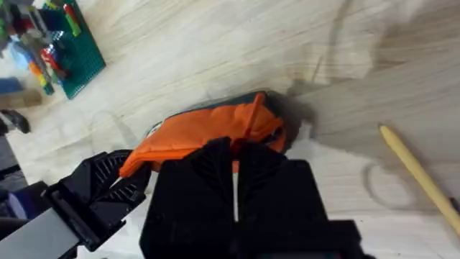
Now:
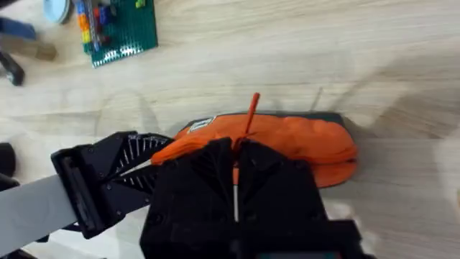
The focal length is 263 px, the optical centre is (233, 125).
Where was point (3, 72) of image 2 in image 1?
[11, 125]
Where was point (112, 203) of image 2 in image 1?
[102, 218]
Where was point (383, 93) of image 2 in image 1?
[289, 51]
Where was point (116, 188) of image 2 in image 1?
[101, 206]
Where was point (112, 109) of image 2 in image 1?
[97, 131]
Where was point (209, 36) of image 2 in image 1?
[139, 43]
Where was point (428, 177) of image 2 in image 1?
[351, 119]
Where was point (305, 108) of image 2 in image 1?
[233, 86]
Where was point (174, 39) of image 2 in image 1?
[115, 55]
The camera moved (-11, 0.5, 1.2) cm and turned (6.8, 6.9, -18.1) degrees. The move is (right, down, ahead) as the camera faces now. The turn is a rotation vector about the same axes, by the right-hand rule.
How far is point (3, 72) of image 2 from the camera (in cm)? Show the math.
Match in image 1: (11, 125)
Lens distortion: small
With the camera's turn undone = (11, 125) rotated by (-6.8, -6.9, 18.1) degrees = (-39, 76)
Parallax in x = -39 − 3 = -42 px
Pixels from centre = -39 − 233 = -272 px
Depth = (focal length × move right − pixels from centre × move ahead) ÷ parallax = (263 × (-11) − (-272) × 1.2) ÷ (-42) = (-2893 − (-326.4)) ÷ (-42) = -2566.6 ÷ (-42) = 61.1 cm
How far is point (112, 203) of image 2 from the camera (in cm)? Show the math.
Match in image 1: (102, 218)
Lens distortion: small
With the camera's turn undone = (102, 218) rotated by (-6.8, -6.9, 18.1) degrees = (22, 206)
Parallax in x = 22 − 112 = -90 px
Pixels from centre = 22 − 233 = -211 px
Depth = (focal length × move right − pixels from centre × move ahead) ÷ parallax = (263 × (-11) − (-211) × 1.2) ÷ (-90) = (-2893 − (-253.2)) ÷ (-90) = -2639.8 ÷ (-90) = 29.3 cm
